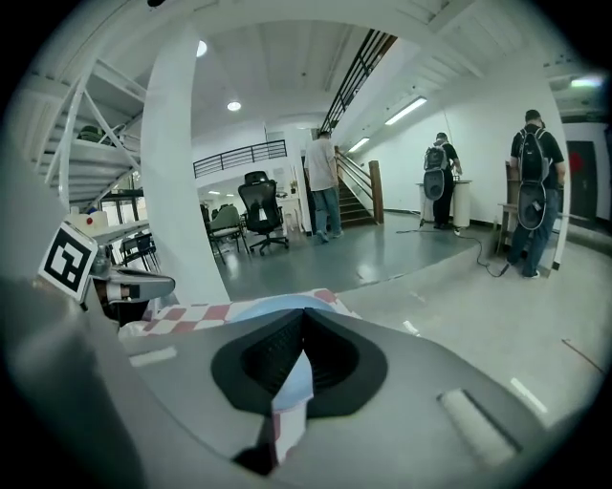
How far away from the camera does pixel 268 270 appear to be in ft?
5.01

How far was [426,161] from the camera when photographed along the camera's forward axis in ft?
5.19

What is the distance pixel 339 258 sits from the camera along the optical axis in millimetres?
1527

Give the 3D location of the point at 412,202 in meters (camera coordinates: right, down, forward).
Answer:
(2.623, -0.863, 3.039)

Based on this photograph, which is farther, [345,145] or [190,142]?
[345,145]

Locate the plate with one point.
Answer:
(272, 308)

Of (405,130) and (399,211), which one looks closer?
(405,130)

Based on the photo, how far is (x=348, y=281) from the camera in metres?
1.10

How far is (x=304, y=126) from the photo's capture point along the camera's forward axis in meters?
5.67

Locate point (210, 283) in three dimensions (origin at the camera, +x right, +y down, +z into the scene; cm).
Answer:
(-62.0, 29.5, 81.4)

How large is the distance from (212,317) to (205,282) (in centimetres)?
55.6

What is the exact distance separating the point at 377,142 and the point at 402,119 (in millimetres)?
1183

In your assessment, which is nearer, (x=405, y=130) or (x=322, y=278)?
(x=322, y=278)

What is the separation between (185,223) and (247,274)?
970mm

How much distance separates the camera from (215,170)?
17.470 ft

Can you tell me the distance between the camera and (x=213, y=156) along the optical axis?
5.08 metres

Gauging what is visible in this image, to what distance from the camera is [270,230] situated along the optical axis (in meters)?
2.02

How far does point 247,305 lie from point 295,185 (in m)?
2.87
